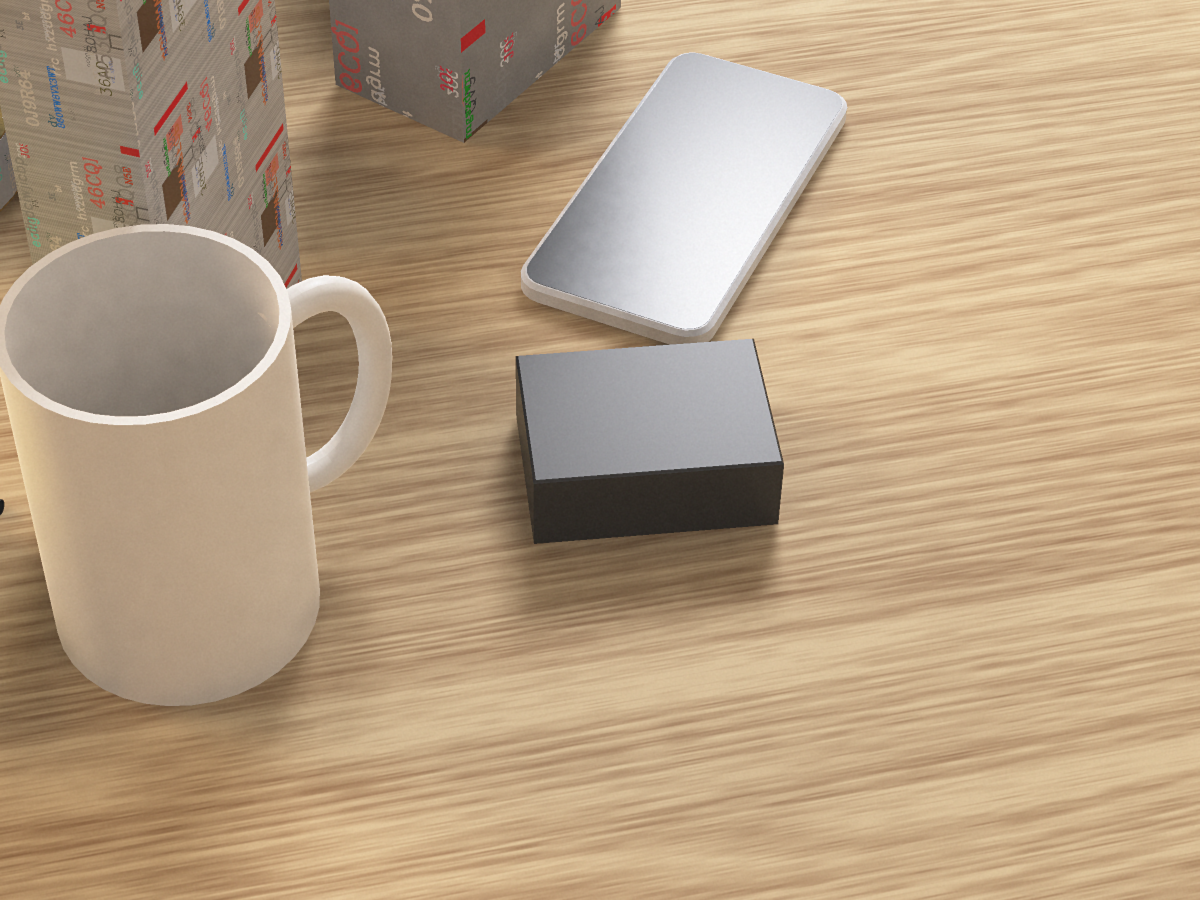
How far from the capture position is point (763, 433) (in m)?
0.74

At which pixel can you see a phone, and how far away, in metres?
(685, 200), 0.844 metres

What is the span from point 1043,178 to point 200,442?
1.203ft

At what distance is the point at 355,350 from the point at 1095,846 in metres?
0.29

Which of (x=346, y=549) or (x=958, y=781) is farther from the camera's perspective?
(x=346, y=549)

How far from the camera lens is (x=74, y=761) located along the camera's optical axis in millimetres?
684

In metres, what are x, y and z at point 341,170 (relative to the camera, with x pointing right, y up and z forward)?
(-0.091, 0.099, 0.865)

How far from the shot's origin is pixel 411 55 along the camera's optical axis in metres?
0.86

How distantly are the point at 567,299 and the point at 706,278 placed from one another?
0.155ft

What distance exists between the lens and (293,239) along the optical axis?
0.79 m

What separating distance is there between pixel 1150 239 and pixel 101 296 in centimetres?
37.0

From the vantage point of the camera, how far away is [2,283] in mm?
822

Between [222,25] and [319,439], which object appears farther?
[319,439]

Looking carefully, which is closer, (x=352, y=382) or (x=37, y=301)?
(x=37, y=301)

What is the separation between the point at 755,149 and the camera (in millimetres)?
864

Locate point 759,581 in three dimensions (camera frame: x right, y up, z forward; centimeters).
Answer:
(4.8, -3.9, 73.4)

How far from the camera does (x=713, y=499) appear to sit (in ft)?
2.42

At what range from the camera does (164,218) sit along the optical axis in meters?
0.69

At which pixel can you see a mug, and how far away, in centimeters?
(185,491), 63.7 centimeters
